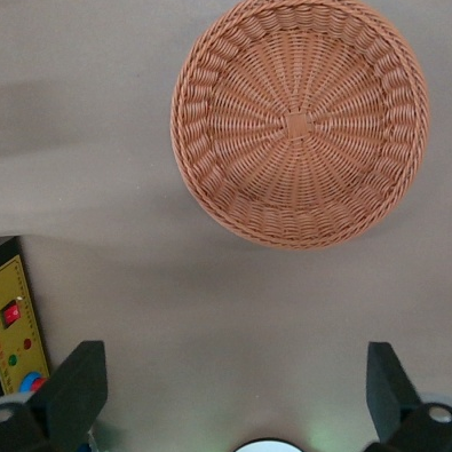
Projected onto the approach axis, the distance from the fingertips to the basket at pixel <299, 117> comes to 40 cm.
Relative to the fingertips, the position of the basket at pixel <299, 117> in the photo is higher.
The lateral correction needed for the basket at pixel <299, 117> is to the right.
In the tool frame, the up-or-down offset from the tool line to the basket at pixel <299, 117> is 10 cm up.
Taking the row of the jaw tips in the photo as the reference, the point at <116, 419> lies below it.
